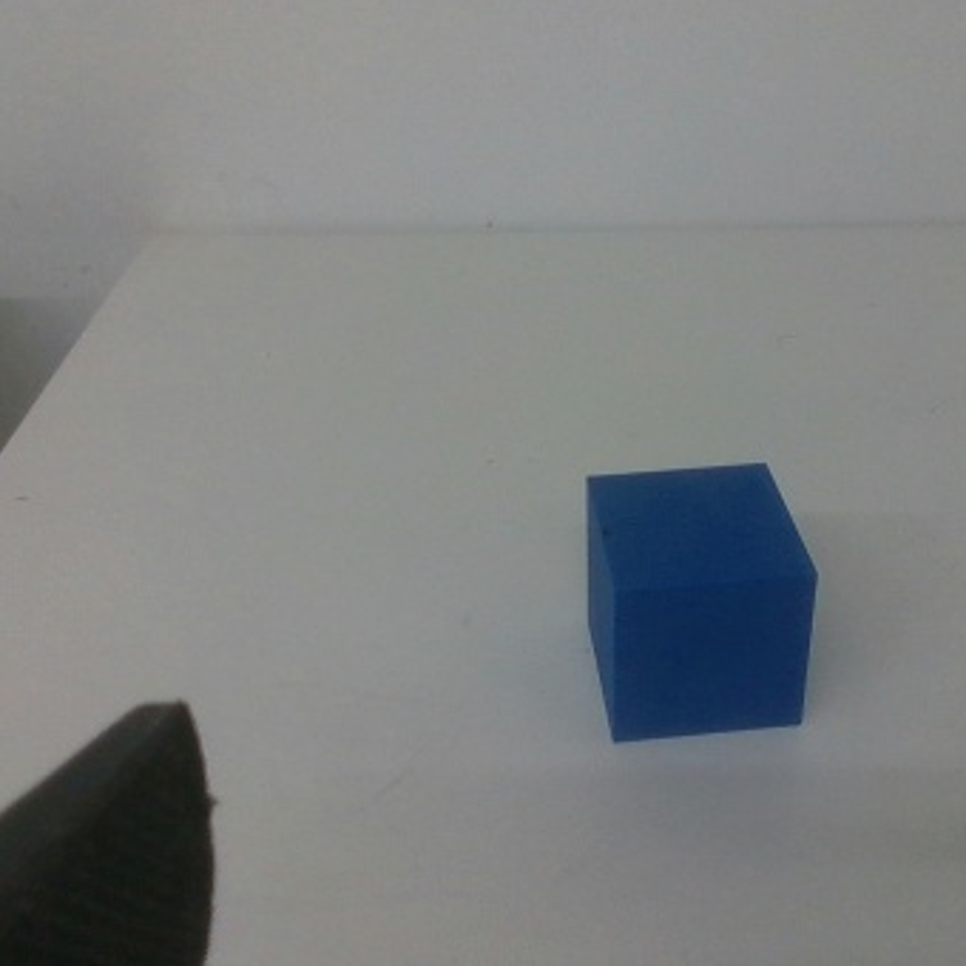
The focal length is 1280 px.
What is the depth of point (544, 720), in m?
0.34
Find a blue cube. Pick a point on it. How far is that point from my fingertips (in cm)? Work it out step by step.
Where the fingertips would meet: pixel (609, 790), depth ≈ 11.9 cm
Blue cube: pixel (697, 555), depth ≈ 31.5 cm
Forward = object depth - fingertip depth = 31.5 - 11.9 = 19.6 cm
Right of the fingertips ≈ 2.8 cm
Down from the fingertips ≈ -0.6 cm
Total distance = √(forward² + right² + down²) = √(19.6² + 2.8² + (-0.6)²) = 19.8 cm
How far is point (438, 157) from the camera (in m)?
0.62
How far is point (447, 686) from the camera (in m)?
0.36
